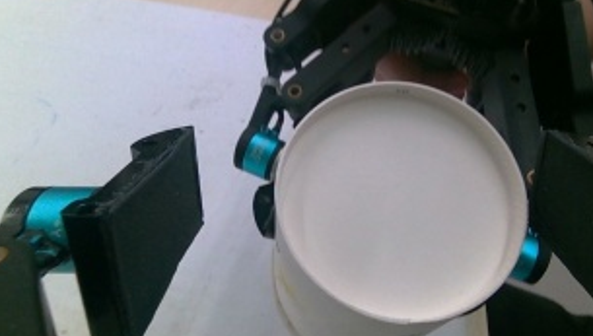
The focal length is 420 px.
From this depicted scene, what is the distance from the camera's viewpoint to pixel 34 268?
62 millimetres

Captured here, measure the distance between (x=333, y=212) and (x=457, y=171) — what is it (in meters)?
0.026

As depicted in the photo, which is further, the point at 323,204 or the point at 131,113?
the point at 131,113

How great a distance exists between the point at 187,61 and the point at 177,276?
0.734 feet

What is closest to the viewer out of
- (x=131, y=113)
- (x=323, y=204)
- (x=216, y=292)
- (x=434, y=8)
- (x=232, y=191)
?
(x=323, y=204)

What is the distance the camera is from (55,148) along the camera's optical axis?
0.305m

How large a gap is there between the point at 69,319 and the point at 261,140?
154 millimetres

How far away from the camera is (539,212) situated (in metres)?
0.094

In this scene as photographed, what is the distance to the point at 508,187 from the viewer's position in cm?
8.1

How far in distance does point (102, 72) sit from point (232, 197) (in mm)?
187

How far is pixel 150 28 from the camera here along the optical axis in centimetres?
43.2

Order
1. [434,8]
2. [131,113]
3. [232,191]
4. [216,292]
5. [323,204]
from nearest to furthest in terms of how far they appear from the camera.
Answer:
[323,204]
[434,8]
[216,292]
[232,191]
[131,113]

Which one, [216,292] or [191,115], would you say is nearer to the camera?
[216,292]

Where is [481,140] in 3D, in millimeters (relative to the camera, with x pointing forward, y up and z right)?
(84, 6, 38)

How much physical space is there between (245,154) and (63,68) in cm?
30.6

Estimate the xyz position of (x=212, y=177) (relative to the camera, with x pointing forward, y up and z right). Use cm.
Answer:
(29.2, -0.6, -5.6)

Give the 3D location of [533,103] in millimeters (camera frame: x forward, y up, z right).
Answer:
(130, 21, 77)

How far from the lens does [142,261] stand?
77 millimetres

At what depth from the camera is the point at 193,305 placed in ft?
0.750

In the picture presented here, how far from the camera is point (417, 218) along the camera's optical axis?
84 mm

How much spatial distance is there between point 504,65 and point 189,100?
0.886 feet

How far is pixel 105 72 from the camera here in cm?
37.2

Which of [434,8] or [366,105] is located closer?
[366,105]
